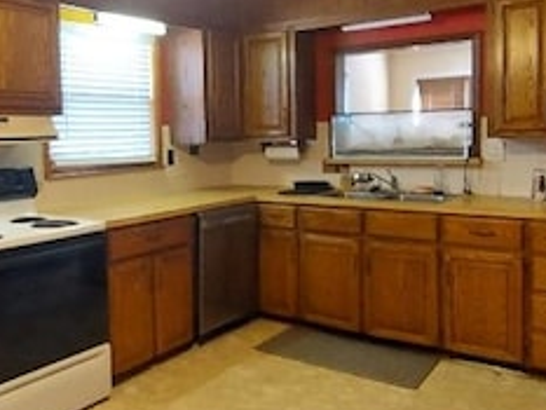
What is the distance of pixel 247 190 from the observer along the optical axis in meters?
4.59

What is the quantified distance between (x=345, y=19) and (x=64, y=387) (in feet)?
9.30

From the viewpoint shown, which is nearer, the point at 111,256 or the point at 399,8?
the point at 111,256

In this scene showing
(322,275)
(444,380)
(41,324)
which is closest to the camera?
(41,324)

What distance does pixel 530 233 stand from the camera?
133 inches

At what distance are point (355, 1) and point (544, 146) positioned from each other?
4.82ft

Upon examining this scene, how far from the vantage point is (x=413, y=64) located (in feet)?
14.1

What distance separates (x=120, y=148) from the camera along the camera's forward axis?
4020mm

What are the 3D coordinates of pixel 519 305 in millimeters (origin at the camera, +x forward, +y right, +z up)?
(3461, 1268, -512)

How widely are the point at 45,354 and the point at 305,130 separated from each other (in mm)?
2532

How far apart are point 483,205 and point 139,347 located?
2.10 m

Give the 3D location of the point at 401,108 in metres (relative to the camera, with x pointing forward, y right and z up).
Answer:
(4.33, 0.87, 0.68)

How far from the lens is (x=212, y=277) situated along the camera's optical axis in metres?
3.85

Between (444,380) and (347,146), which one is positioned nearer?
(444,380)

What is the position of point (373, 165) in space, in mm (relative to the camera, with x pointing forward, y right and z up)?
(4428, 683, 297)

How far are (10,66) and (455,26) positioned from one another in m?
2.81

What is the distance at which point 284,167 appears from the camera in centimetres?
477

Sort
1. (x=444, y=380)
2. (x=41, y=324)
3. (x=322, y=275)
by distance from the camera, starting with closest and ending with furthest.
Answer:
1. (x=41, y=324)
2. (x=444, y=380)
3. (x=322, y=275)

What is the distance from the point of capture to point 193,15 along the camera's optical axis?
160 inches

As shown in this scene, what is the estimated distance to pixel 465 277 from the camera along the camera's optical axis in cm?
359

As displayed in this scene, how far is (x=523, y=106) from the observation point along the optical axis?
143 inches

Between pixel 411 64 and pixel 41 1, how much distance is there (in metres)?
2.51

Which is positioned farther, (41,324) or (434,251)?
(434,251)
